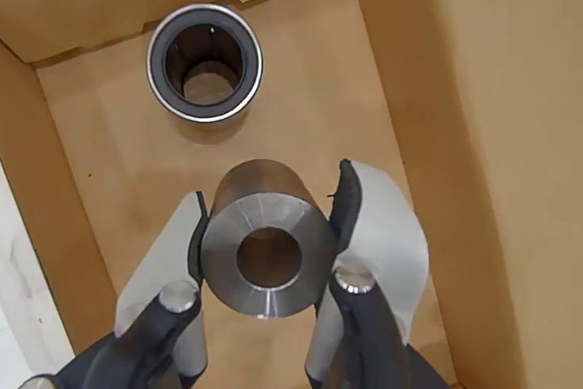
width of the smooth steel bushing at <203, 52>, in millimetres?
~51 mm.

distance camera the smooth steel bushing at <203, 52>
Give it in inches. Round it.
~8 in.

